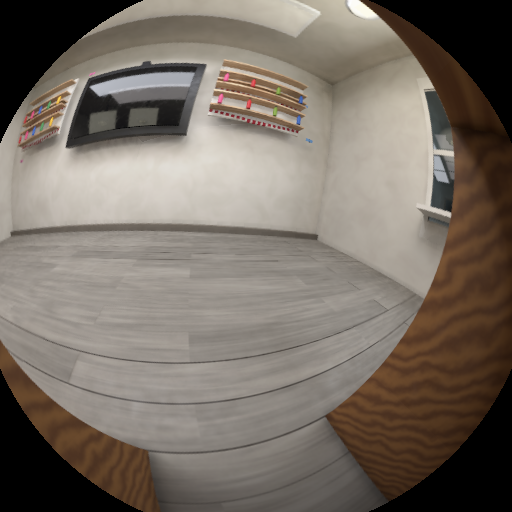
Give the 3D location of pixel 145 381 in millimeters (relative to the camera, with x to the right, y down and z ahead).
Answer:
(-331, 376, 327)

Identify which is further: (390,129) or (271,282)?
(390,129)

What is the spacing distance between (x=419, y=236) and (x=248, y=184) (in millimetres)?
2180

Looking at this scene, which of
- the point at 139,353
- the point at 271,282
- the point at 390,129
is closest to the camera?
the point at 139,353

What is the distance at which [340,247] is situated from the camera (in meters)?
2.254

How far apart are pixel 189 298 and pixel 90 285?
650mm

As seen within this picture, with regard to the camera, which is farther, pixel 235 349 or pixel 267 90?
pixel 267 90

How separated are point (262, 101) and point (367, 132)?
147.8 cm

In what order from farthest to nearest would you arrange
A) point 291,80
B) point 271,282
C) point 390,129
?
1. point 291,80
2. point 390,129
3. point 271,282

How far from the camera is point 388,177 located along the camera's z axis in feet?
4.609

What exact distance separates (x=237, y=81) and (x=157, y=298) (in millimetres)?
2429

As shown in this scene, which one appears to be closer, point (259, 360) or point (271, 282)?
point (259, 360)

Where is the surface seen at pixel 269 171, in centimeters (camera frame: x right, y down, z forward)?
(19.2, -119.9, 218.3)

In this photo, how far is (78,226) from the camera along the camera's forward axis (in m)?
1.405

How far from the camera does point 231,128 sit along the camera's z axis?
178.9cm

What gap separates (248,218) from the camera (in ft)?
7.700

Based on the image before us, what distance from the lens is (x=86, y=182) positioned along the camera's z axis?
1.326m

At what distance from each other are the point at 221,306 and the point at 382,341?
2.740 ft

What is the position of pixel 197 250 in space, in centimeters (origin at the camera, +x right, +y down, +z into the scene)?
(-52.4, -4.9, 144.9)

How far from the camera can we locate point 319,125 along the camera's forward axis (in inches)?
82.50

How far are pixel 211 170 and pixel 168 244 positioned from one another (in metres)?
1.129

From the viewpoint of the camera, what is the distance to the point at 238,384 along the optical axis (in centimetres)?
40.6

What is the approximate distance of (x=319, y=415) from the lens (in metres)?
0.305
